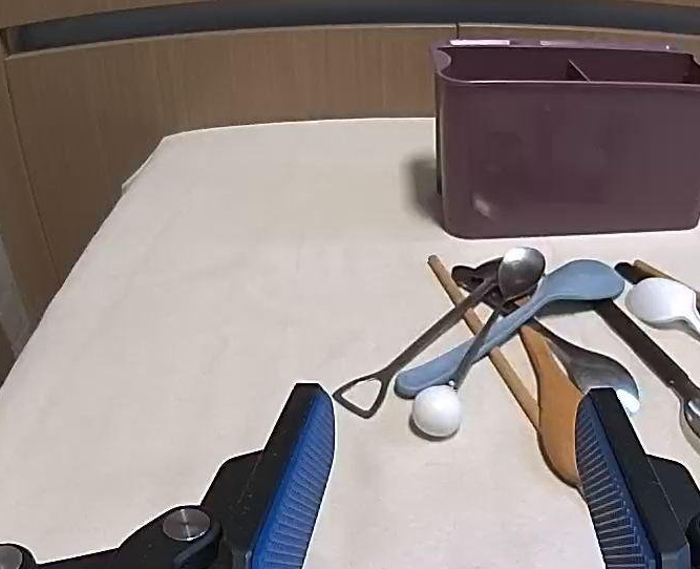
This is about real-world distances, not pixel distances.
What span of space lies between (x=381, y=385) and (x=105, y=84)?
0.429 meters

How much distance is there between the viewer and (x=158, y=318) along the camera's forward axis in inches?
13.77

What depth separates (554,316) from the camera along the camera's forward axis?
330 millimetres

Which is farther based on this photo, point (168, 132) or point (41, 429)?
point (168, 132)

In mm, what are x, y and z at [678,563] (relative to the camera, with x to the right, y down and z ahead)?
(39, 36, 68)

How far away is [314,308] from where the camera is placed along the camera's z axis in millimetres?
351

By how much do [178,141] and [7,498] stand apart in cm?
38.1

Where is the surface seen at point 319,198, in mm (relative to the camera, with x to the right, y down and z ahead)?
(-22, -60, 455)

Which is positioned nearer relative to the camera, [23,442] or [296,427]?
[296,427]

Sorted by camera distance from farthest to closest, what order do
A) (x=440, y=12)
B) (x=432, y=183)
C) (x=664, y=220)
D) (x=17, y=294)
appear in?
(x=17, y=294) → (x=440, y=12) → (x=432, y=183) → (x=664, y=220)

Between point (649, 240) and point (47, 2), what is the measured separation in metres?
0.550

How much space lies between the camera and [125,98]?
0.567 meters

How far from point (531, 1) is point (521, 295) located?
12.05 inches

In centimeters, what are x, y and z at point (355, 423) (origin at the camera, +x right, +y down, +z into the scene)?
(0.1, 6.1, 28.1)

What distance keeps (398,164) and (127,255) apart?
0.709ft

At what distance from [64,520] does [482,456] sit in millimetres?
178

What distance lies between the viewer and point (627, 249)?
37.9 centimetres

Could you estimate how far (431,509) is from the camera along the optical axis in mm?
240

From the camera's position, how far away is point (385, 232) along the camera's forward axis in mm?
411

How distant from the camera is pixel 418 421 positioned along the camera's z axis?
0.886 feet

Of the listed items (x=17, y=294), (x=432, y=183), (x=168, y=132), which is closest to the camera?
(x=432, y=183)

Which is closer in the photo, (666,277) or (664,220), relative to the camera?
(666,277)

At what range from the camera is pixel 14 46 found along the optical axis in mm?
551
